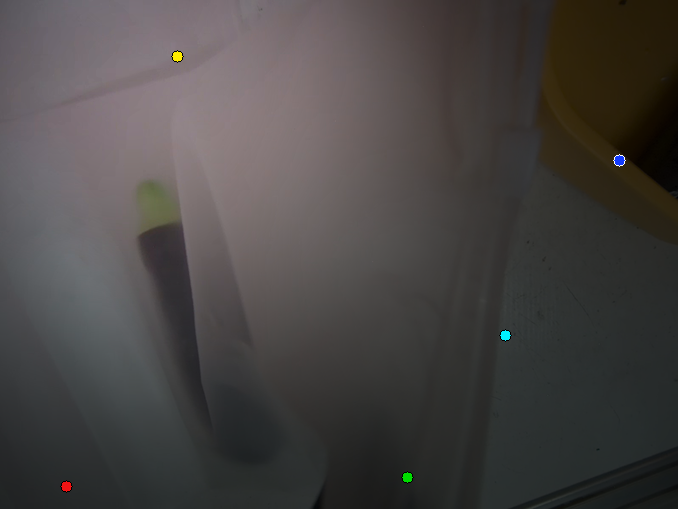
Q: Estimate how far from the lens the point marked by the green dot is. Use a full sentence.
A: Looking through the camera, the point marked by the green dot is about 0.224 m away.
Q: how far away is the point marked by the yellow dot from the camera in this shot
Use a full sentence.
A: The z-distance from the camera to the point marked by the yellow dot is 0.157 m.
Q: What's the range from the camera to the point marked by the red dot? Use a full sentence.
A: Looking through the camera, the point marked by the red dot is about 0.203 m away.
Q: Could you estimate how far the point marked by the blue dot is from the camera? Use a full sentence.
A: From where the picture was taken, the point marked by the blue dot is about 0.128 m away.
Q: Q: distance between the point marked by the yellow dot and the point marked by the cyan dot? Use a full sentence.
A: The distance of the point marked by the yellow dot from the point marked by the cyan dot is about 0.276 m.
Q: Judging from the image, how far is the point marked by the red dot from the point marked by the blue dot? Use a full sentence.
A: Going straight from the point marked by the red dot to the point marked by the blue dot covers 0.373 m.
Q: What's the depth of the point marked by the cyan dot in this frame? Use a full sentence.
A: Along the camera's viewing axis, the point marked by the cyan dot is 0.216 m out.
